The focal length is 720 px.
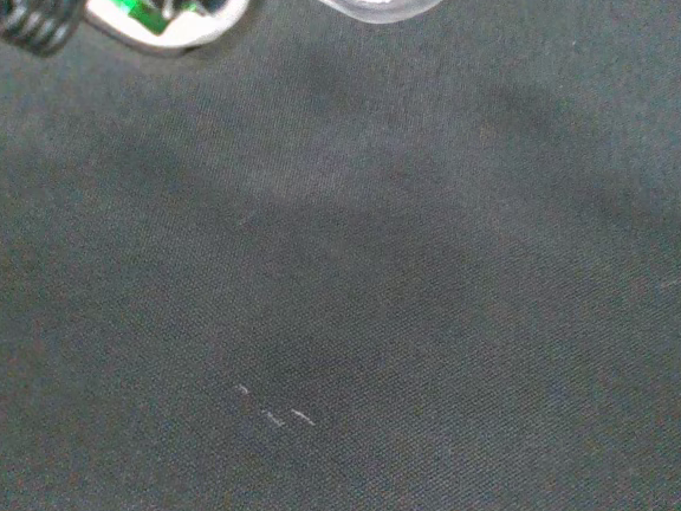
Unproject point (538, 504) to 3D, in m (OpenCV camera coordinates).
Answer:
(0.045, 0.056, 0.164)

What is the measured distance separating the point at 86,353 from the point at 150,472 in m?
0.030

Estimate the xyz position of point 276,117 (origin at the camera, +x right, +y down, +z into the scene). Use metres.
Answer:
(-0.017, -0.036, 0.190)

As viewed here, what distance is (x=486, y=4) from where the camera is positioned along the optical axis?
211mm

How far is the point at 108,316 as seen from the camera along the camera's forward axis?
0.166 m

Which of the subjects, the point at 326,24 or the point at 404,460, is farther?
the point at 326,24

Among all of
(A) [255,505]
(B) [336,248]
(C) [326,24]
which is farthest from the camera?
(C) [326,24]

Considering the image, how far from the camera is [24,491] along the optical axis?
0.152 metres

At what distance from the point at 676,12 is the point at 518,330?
118 mm

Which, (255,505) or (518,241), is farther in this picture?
(518,241)

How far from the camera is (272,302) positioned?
0.173 m

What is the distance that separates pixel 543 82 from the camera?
205mm

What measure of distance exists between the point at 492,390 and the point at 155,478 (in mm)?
78

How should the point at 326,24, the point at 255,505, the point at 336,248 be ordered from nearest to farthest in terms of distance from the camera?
1. the point at 255,505
2. the point at 336,248
3. the point at 326,24

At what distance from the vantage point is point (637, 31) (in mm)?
215

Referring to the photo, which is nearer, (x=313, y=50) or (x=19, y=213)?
(x=19, y=213)

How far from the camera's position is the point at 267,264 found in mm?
176

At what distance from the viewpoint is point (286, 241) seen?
17.8 centimetres

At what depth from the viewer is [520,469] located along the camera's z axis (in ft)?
0.546

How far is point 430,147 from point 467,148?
0.033 feet

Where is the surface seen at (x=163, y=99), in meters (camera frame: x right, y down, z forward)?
(-0.046, -0.040, 0.187)

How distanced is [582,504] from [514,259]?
0.060 m

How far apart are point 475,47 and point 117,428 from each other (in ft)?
0.454
